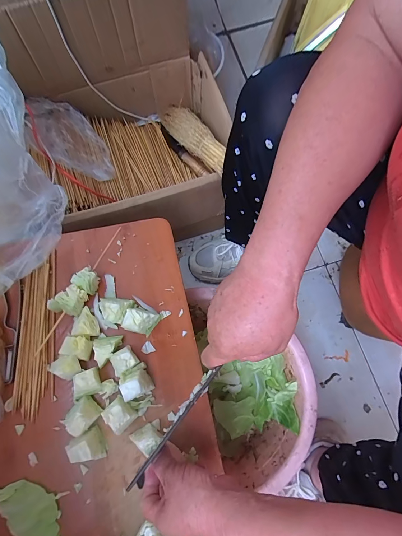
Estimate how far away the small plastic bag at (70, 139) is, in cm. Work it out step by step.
Opposite edges: (36, 97), (101, 180)
True span ≈ 20.9 cm
Span in pixels = √((101 - 36)² + (180 - 97)²) = 105 px
Focal length ≈ 290 px
Depth = focal length · true span / span in pixels = 290 · 20.9 / 105 = 57.7 cm
